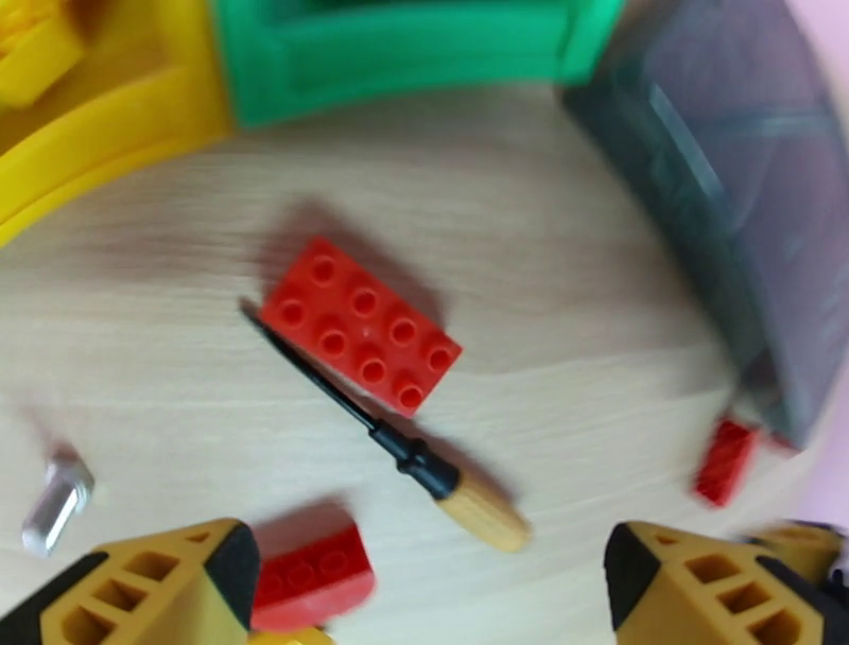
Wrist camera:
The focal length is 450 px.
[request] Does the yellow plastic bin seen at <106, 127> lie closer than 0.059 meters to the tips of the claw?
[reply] No.
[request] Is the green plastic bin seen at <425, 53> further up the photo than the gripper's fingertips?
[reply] Yes.
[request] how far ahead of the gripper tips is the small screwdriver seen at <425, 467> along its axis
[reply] I'd say 0.067 meters.
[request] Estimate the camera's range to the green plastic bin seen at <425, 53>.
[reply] It's roughly 0.106 meters from the lens.
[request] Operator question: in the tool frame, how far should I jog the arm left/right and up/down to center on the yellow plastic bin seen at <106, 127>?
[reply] Move 0.086 meters left and 0.094 meters up.
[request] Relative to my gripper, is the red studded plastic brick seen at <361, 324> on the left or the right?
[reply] Left!
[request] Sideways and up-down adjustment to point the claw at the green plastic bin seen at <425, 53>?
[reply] 0.003 meters left and 0.104 meters up.
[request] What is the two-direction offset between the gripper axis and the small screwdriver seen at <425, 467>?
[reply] Shift 0.003 meters left and 0.039 meters down.
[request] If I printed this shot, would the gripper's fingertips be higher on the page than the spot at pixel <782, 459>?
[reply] No.
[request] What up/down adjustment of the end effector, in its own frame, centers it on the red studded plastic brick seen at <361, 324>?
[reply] Move the gripper 0.021 meters up.
